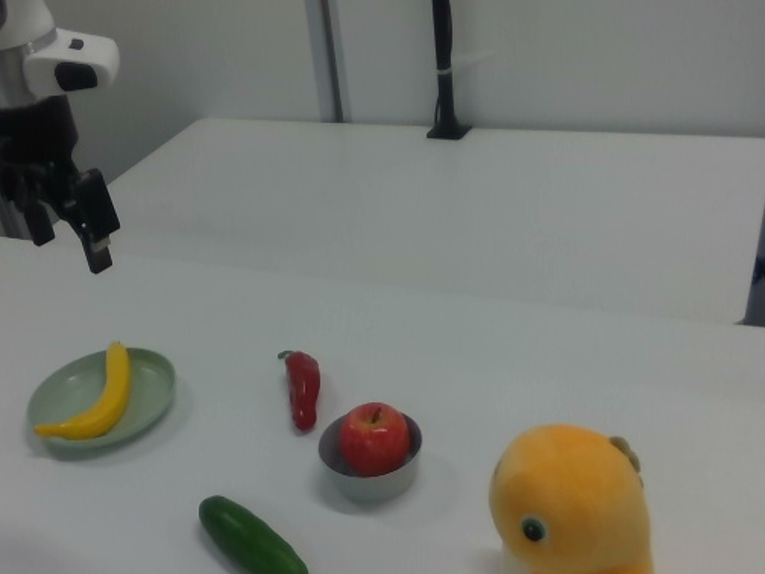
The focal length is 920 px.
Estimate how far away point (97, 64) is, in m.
0.75
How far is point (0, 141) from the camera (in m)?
0.79
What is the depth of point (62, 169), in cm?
80.8
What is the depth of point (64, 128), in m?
0.80
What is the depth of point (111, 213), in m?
0.82
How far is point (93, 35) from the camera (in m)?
0.80
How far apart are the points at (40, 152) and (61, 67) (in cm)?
7.9
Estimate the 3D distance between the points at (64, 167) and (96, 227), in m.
0.06
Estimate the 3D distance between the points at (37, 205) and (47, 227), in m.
0.03
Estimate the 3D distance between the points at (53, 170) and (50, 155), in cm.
1.5
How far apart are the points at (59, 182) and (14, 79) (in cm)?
10.0
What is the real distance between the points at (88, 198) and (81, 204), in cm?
0.9
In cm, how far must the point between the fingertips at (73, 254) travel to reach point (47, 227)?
4.7
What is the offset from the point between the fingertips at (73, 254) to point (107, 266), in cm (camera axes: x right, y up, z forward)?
3.9, -1.3, -2.7
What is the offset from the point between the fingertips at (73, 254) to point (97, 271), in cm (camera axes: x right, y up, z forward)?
3.2, -1.8, -3.4
